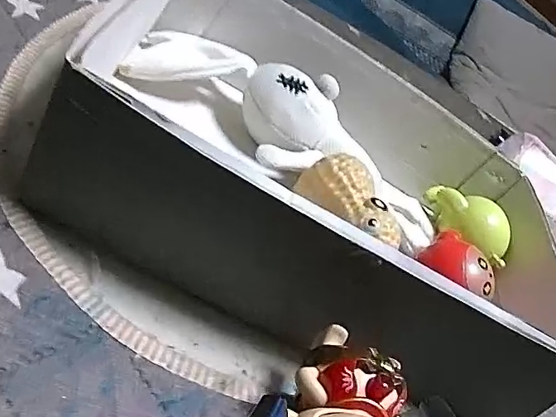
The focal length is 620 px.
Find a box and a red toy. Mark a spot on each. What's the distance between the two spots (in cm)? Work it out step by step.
Box: pixel (154, 171), depth ≈ 21.3 cm
Red toy: pixel (453, 257), depth ≈ 31.9 cm
Offset in the image plane ≈ 12.8 cm
Depth offset = 31.9 - 21.3 = 10.6 cm
Distance = sqrt(offset in the image plane^2 + depth offset^2) = sqrt(12.8^2 + 10.6^2) = 16.6 cm
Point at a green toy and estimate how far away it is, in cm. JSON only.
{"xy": [472, 216], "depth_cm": 38.5}
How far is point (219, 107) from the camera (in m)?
0.356
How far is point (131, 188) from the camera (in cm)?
21.8
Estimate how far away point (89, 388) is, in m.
0.198
